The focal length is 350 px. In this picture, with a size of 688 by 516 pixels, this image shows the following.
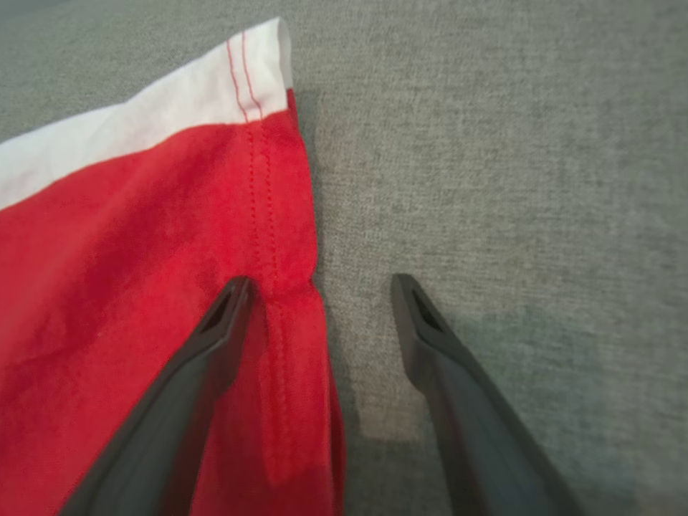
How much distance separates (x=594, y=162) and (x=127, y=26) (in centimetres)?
18.0

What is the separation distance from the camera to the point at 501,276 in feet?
0.271

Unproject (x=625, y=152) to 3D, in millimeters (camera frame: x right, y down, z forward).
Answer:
(63, -24, 83)

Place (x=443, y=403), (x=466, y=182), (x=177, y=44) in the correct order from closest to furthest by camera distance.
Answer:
(x=443, y=403) < (x=466, y=182) < (x=177, y=44)

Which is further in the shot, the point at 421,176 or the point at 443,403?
the point at 421,176

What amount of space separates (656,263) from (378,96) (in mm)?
75

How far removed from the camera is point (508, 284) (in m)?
0.082

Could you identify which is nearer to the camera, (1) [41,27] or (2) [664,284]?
(2) [664,284]

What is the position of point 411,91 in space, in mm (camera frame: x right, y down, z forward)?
(18, -46, 99)

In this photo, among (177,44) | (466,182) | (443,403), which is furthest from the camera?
(177,44)

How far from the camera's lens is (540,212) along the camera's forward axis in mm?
84

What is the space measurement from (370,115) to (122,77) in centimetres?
10.3

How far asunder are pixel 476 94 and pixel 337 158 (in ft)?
0.128

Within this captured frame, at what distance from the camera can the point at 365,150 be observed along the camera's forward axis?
0.096 m

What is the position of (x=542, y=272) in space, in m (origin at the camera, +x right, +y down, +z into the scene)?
(0.043, 0.003, 0.081)

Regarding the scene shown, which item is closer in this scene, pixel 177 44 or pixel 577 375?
pixel 577 375

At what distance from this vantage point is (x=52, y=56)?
149 millimetres

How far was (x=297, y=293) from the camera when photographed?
9.2cm

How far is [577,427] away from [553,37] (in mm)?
93

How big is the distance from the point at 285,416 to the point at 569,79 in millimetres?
107

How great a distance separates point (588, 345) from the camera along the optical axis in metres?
0.076

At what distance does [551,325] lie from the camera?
78mm

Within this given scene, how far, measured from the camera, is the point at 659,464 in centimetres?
7.0
